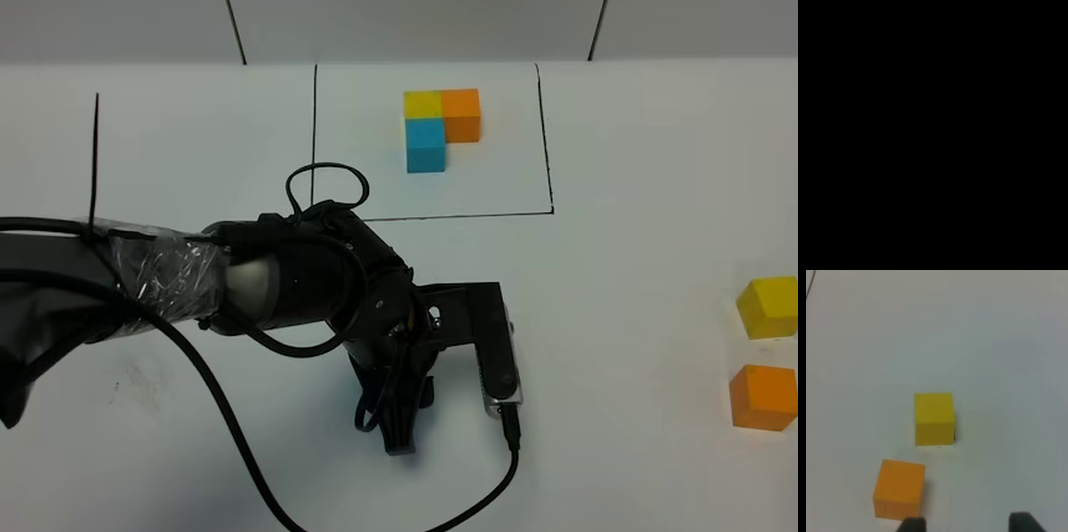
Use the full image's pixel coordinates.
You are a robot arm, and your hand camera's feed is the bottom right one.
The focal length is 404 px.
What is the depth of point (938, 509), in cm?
38.2
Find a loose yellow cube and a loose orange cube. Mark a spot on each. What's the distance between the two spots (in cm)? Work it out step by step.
Loose yellow cube: pixel (934, 418), depth ≈ 40.2 cm
Loose orange cube: pixel (899, 489), depth ≈ 35.3 cm
Gap across the image ≈ 7.0 cm
Depth gap = 40.2 - 35.3 = 4.9 cm
Straight-line distance = √(gap across the image² + depth gap²) = √(7.0² + 4.9²) = 8.5 cm
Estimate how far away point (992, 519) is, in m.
0.378
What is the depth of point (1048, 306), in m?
0.604
